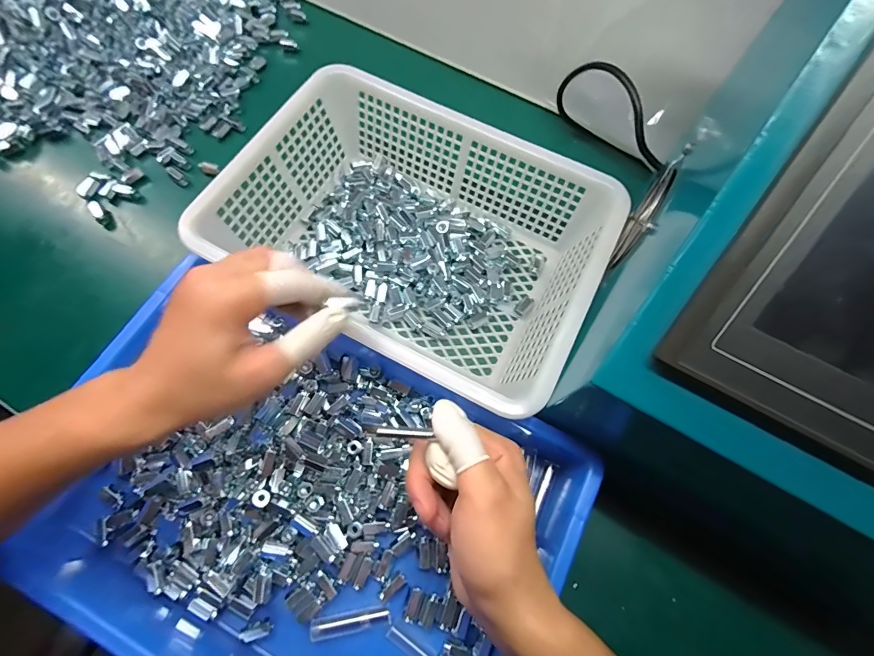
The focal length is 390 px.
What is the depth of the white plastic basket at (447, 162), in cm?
36.6
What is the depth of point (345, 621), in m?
0.282
